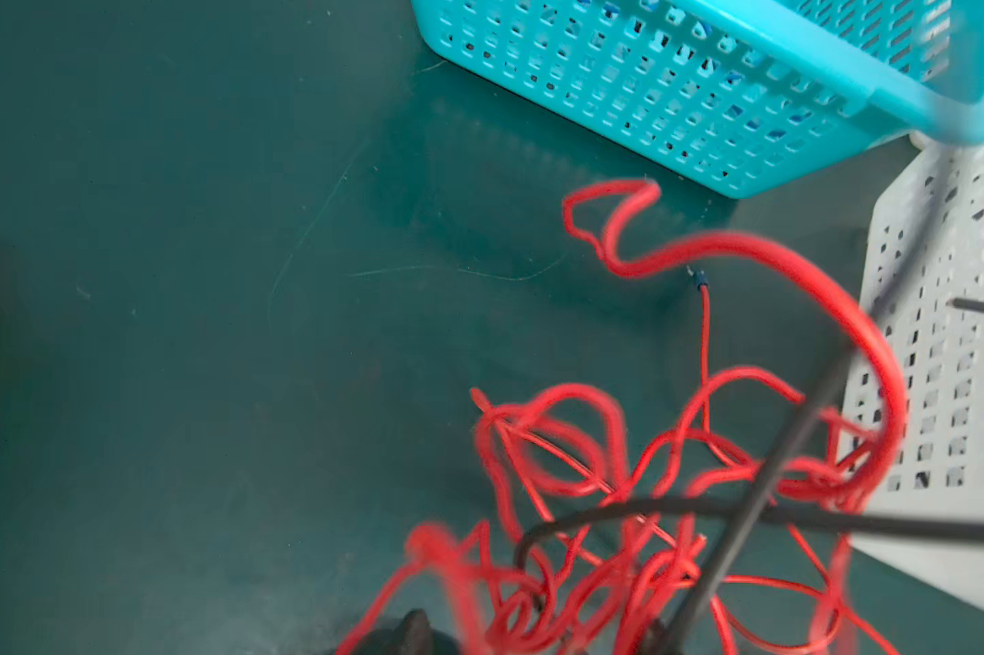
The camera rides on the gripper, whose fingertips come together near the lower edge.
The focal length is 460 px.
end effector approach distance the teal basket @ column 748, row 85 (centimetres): 13.9
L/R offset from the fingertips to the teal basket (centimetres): right: 8.7
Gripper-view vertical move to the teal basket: up
